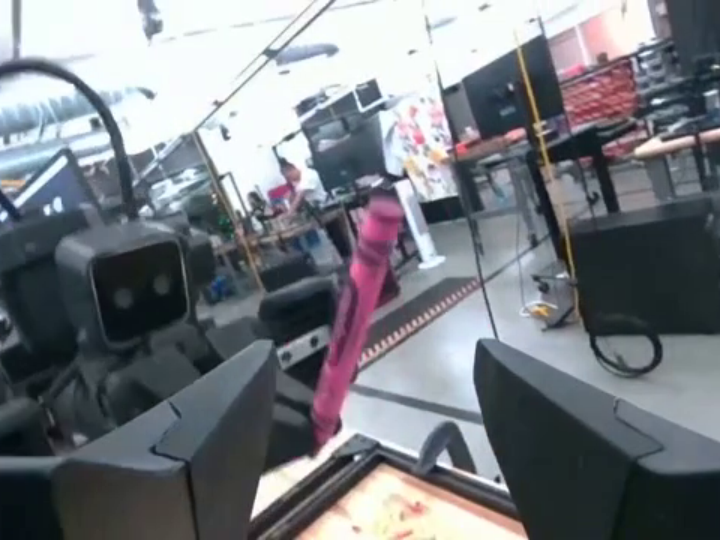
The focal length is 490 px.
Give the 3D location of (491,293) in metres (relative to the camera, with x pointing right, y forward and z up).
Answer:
(0.995, 3.766, -0.179)

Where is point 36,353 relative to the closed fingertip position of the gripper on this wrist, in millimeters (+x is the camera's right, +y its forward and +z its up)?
(-174, 134, -24)

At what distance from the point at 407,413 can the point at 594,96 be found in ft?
7.415

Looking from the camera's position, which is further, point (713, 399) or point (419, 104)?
point (419, 104)

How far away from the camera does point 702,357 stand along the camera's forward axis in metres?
2.104

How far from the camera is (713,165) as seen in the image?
7.378ft

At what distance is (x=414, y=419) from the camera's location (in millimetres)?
2543

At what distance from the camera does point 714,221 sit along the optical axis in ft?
7.566

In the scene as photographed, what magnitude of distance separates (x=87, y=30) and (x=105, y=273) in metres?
4.879

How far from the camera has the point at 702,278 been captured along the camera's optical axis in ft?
7.123

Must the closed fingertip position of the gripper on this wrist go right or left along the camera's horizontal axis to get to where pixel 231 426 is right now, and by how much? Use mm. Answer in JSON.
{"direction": "left", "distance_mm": 24}

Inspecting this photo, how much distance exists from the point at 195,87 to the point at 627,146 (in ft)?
13.748

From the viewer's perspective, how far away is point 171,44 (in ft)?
15.384

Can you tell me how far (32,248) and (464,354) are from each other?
2949mm

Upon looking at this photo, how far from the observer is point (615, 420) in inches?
2.76

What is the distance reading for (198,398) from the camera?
73 millimetres

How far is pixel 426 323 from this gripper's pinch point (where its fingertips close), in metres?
3.686

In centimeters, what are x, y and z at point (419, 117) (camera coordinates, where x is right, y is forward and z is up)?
(54.0, 452.4, 140.2)

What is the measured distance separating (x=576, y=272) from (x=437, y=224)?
3.644 m

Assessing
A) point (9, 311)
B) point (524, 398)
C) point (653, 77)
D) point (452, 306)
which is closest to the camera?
point (524, 398)

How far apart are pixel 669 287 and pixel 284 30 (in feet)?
11.736

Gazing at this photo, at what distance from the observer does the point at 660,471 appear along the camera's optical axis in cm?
5.7

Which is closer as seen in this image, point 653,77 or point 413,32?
point 653,77

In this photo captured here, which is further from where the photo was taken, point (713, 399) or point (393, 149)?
point (393, 149)

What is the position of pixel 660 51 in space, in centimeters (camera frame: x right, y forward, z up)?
(166.8, 278.0, 121.2)

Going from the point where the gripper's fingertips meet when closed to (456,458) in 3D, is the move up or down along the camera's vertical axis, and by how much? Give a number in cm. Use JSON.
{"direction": "down", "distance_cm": 25.2}

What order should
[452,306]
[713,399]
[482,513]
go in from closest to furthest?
[482,513] → [713,399] → [452,306]
